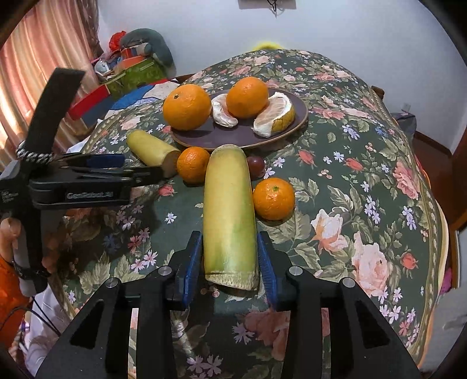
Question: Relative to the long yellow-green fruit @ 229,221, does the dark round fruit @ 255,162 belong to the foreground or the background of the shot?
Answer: the background

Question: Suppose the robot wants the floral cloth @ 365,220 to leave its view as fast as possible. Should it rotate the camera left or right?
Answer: left

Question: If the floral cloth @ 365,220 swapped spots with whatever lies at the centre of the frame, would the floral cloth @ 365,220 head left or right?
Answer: left

